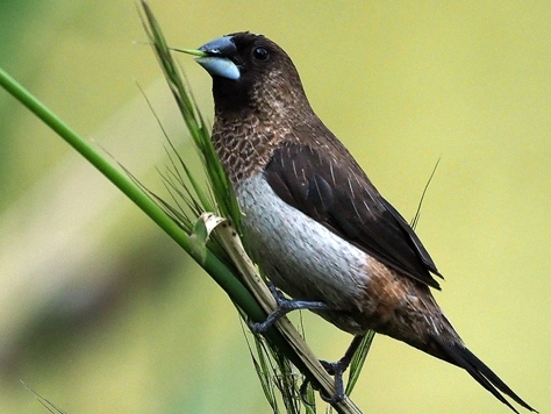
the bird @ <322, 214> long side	110 millimetres
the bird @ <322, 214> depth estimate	386 millimetres
